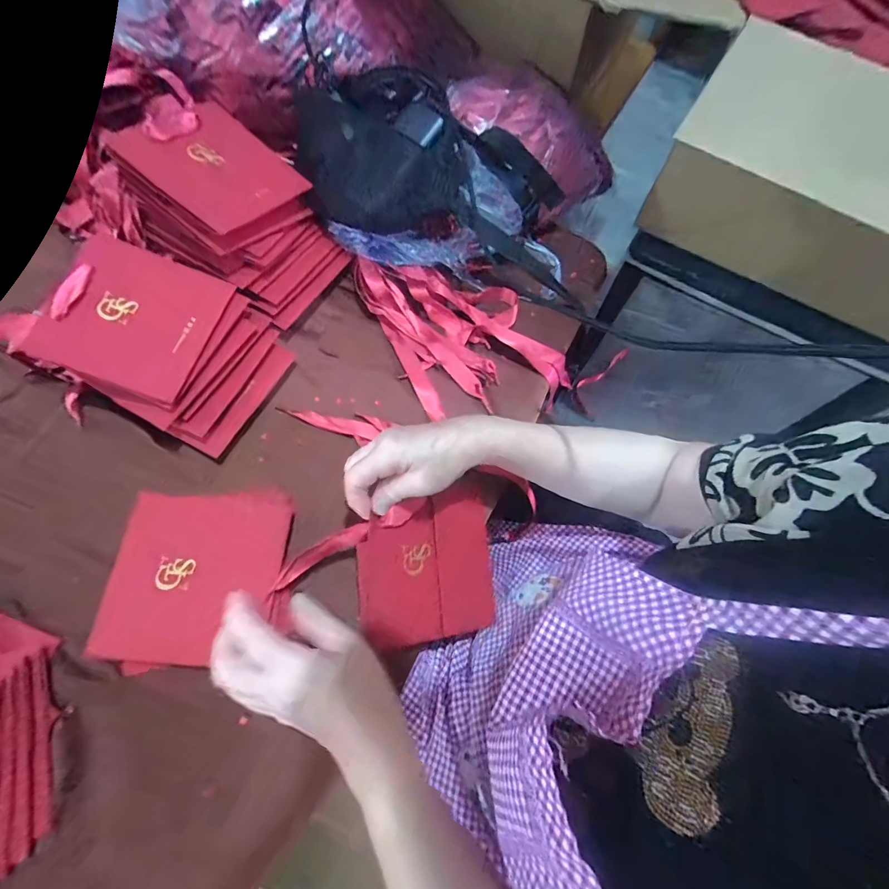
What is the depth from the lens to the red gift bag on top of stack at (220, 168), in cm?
44.5
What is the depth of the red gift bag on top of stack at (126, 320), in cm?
40.1
